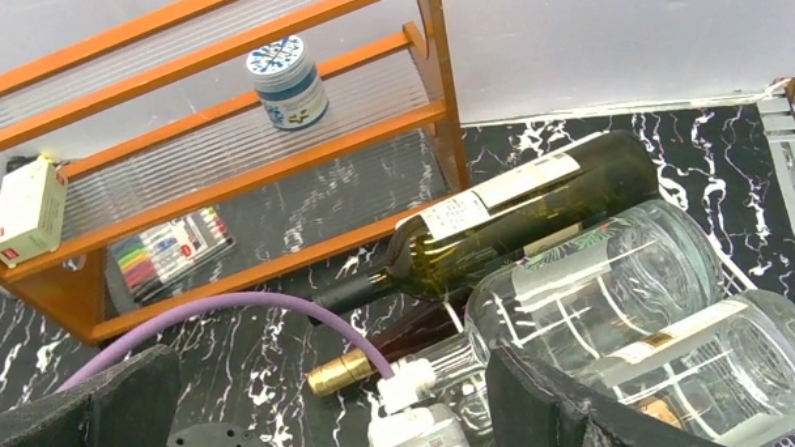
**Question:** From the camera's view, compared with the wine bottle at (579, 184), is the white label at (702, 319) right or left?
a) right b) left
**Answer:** a

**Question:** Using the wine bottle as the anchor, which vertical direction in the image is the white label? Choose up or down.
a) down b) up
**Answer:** a

